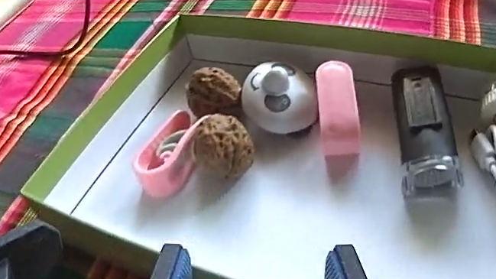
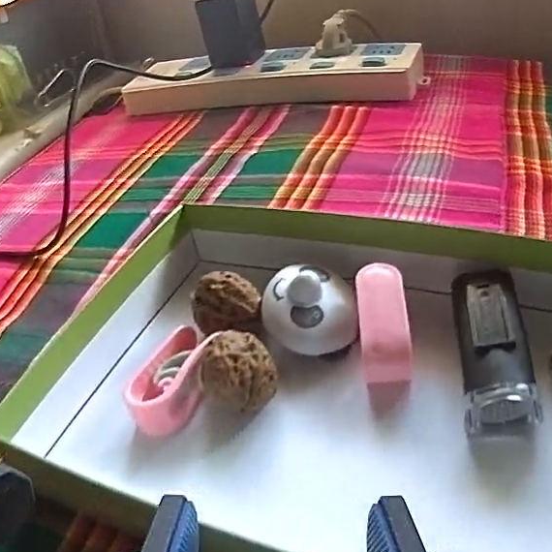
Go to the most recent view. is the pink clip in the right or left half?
left

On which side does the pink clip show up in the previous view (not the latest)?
left

